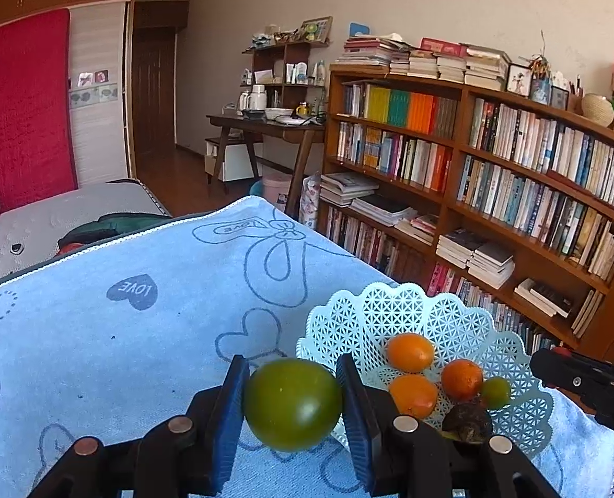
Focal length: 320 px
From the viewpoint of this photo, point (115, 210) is 1.45 m away.
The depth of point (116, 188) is 1.77 m.
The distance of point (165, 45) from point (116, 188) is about 4.14 m.
